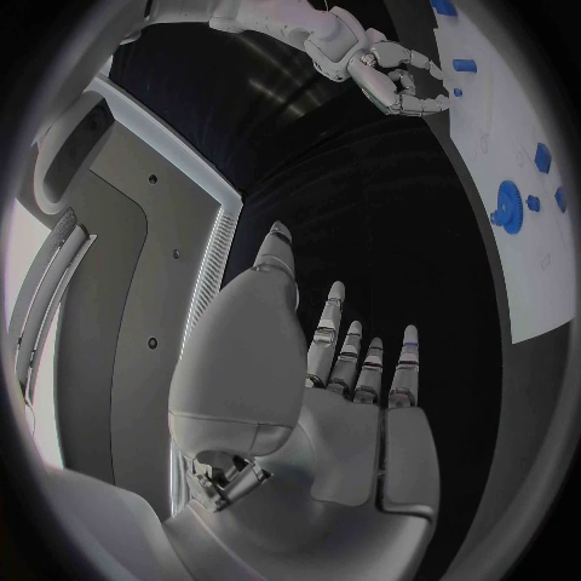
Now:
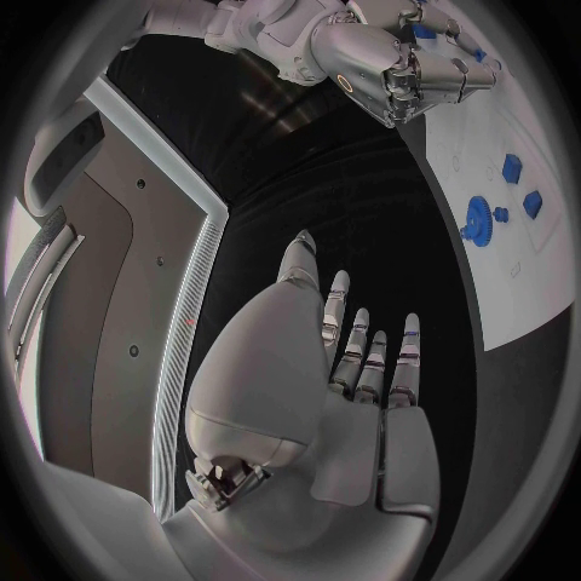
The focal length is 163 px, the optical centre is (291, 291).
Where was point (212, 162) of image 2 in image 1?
[223, 152]
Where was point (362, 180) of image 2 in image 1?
[379, 163]
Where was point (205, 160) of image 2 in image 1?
[216, 151]
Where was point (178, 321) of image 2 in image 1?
[195, 313]
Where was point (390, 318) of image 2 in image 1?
[411, 307]
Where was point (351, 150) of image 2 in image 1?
[366, 132]
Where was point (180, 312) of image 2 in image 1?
[197, 304]
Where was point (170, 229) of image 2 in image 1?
[184, 222]
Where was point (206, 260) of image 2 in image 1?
[222, 250]
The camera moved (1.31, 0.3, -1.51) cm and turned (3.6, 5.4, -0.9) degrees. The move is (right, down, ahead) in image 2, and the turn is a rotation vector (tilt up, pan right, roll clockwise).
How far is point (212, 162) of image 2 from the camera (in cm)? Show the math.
In image 1: (223, 152)
Lens distortion: too large to triangulate
Depth ≈ 124.6 cm
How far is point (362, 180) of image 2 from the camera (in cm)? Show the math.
In image 1: (379, 163)
Lens distortion: too large to triangulate
Depth ≈ 82.0 cm
